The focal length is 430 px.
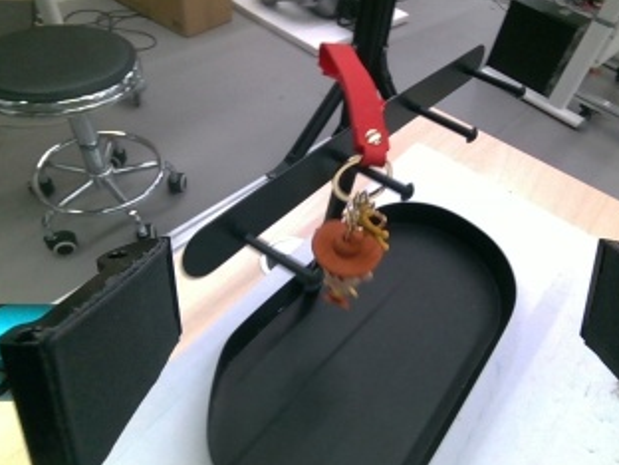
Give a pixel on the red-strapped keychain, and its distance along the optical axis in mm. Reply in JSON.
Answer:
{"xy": [350, 233], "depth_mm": 239}

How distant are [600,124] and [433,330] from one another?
196.4cm

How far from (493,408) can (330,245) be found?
0.625 ft

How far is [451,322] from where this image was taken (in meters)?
0.36

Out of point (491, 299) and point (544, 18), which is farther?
point (544, 18)

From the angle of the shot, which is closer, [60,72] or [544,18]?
[60,72]

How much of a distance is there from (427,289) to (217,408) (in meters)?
0.20

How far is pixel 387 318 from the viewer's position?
1.171 ft

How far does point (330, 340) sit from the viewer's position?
13.39 inches

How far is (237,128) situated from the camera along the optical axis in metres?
1.54

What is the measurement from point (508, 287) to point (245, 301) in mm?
229

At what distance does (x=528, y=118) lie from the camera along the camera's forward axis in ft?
5.85

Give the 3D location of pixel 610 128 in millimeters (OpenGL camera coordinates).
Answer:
(1322, 459, -1799)

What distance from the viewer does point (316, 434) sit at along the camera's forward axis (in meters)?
0.29

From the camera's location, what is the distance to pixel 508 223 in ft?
1.46

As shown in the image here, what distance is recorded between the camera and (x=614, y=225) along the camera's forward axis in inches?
19.07

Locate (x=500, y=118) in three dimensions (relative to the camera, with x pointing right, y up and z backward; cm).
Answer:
(80.6, 48.1, -176.0)

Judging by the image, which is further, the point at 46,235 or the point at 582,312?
the point at 46,235
